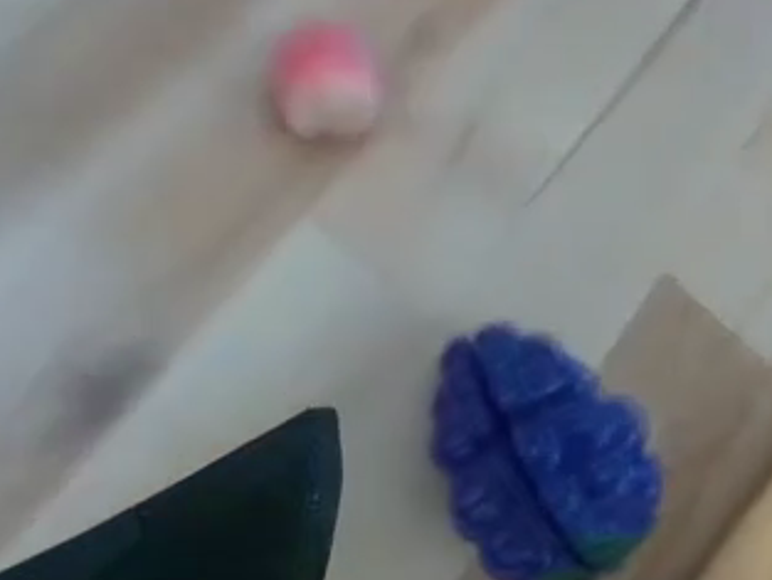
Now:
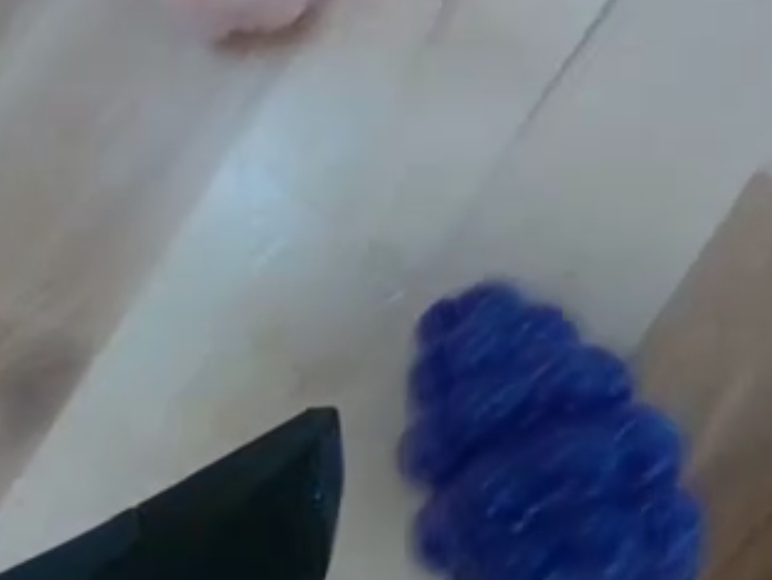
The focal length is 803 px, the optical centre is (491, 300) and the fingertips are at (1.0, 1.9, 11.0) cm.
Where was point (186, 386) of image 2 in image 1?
[240, 398]
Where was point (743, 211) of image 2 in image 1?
[653, 298]
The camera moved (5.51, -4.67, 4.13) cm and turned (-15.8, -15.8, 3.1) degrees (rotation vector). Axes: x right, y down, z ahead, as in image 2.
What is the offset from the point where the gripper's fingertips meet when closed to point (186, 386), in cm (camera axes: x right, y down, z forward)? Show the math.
In image 1: (240, 398)
Lens distortion: small
Without the rotation = (240, 398) rotated by (15.8, 15.8, -3.1) degrees = (469, 181)
Parallax in x = 469 − 186 = 283 px
Pixels from centre = 469 − 491 = -22 px
Depth = (focal length × move right − pixels from centre × move ahead) ÷ parallax = (803 × 5.51 − (-22) × 4.13) ÷ 283 = (4424.53 − (-90.86)) ÷ 283 = 4515.39 ÷ 283 = 16.0 cm
Right of the camera = (x − centre x) × depth ÷ focal length = (186 − 491) × 16.0 ÷ 803 = -6.1 cm
Down from the camera = (y − centre y) × depth ÷ focal length = (386 − 300) × 16.0 ÷ 803 = 1.7 cm
Offset = (right, down, depth) − fingertips = (-6.1, 1.7, 16.0) − (1.0, 1.9, 11.0) = (-7.1, -0.2, 5.0) cm
Between the fingers? no
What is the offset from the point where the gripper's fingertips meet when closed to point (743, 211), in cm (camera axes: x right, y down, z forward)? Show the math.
In image 1: (653, 298)
Lens distortion: small
Without the rotation = (653, 298) rotated by (15.8, 15.8, -3.1) degrees = (912, 40)
Parallax in y = 40 − 211 = -171 px
Pixels from centre = 40 − 300 = -260 px
Depth = (focal length × move down − pixels from centre × move ahead) ÷ parallax = (803 × (-4.67) − (-260) × 4.13) ÷ (-171) = (-3750.01 − (-1073.8)) ÷ (-171) = -2676.21 ÷ (-171) = 15.7 cm
Right of the camera = (x − centre x) × depth ÷ focal length = (743 − 491) × 15.7 ÷ 803 = 4.9 cm
Down from the camera = (y − centre y) × depth ÷ focal length = (211 − 300) × 15.7 ÷ 803 = -1.7 cm
Offset = (right, down, depth) − fingertips = (4.9, -1.7, 15.7) − (1.0, 1.9, 11.0) = (3.9, -3.6, 4.7) cm
Between the fingers? no
